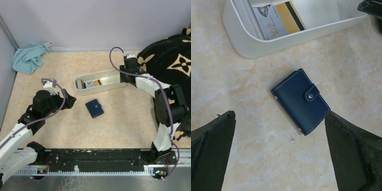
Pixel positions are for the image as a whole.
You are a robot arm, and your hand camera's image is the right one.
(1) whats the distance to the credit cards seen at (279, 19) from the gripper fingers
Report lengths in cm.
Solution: The credit cards seen at (279, 19) sits 26.3 centimetres from the gripper's fingertips.
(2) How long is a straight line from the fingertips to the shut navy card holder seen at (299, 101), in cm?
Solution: Measured at the fingertips, my distance to the shut navy card holder seen at (299, 101) is 17.8 centimetres.
